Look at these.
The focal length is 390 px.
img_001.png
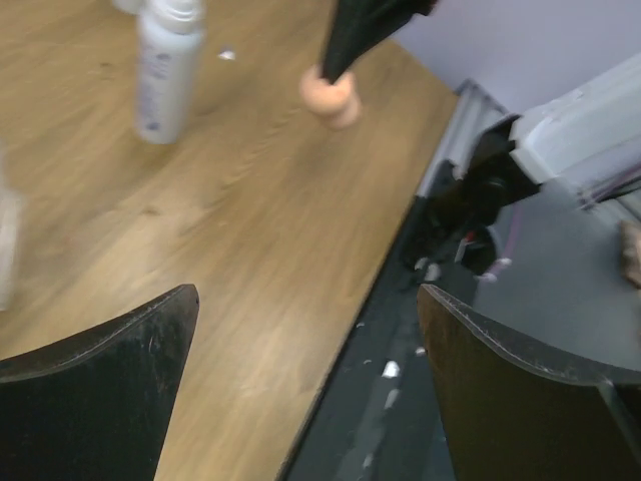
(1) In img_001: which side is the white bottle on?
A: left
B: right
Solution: A
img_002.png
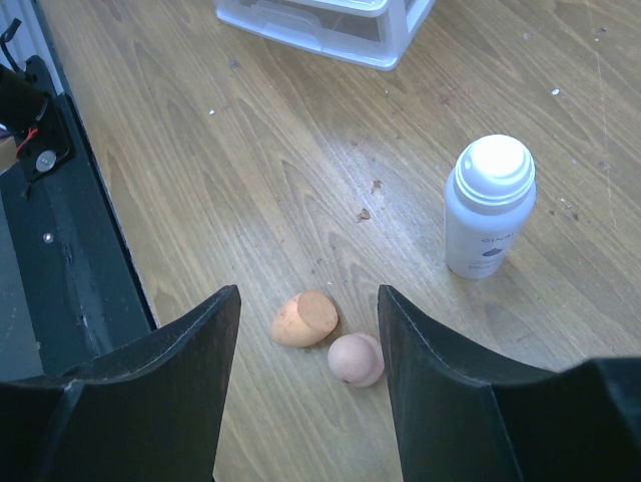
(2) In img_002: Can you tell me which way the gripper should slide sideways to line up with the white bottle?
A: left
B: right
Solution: B
